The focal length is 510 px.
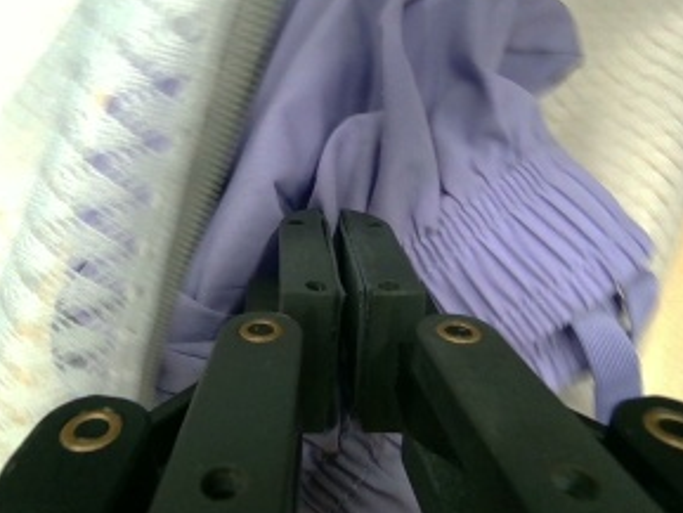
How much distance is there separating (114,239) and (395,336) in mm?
67

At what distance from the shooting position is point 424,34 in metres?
0.141

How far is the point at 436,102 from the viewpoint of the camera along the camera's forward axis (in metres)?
0.139

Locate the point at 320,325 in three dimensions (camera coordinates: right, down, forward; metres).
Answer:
(-0.004, 0.011, 0.082)

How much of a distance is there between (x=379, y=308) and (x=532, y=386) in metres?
0.024

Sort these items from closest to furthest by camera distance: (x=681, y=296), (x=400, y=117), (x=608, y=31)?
(x=400, y=117) → (x=681, y=296) → (x=608, y=31)

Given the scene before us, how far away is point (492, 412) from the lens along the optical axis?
0.195 ft

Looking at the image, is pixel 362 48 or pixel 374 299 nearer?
pixel 374 299

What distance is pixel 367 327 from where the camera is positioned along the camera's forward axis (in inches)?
3.15

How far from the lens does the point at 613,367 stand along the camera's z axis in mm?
125

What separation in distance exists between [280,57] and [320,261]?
67mm

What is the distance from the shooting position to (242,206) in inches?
4.39

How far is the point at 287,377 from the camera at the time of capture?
0.063 m

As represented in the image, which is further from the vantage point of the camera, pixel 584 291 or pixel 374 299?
pixel 584 291

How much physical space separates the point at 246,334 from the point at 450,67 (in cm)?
10.1

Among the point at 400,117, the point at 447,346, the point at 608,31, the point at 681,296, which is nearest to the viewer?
the point at 447,346

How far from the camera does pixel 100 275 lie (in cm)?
10.9

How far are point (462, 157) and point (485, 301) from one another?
3.8 centimetres

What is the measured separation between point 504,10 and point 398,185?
0.068 meters

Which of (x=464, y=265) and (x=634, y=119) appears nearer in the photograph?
(x=464, y=265)

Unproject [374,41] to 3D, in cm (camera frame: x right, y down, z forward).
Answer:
(0.8, -5.7, 13.6)

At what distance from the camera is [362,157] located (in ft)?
0.398

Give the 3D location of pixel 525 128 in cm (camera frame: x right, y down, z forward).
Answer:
(4.8, -3.4, 14.0)
